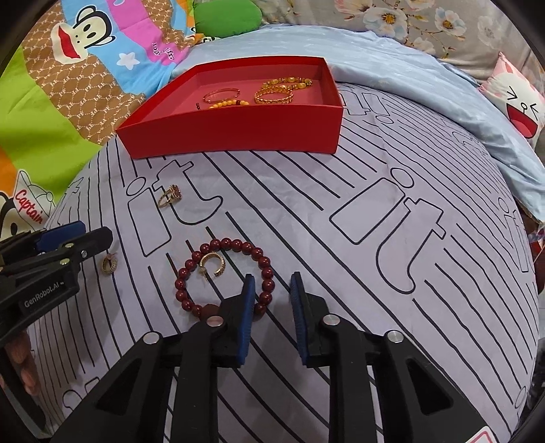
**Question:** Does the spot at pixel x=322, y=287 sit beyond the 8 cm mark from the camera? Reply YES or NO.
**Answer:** YES

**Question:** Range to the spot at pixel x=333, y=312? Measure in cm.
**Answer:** Estimated at 11.5 cm.

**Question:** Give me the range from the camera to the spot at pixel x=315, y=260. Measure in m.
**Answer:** Looks like 0.133 m.

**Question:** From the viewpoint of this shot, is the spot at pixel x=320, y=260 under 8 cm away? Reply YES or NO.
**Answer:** NO

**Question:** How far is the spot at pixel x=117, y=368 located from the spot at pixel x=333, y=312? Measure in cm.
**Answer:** Looks like 11.3 cm.

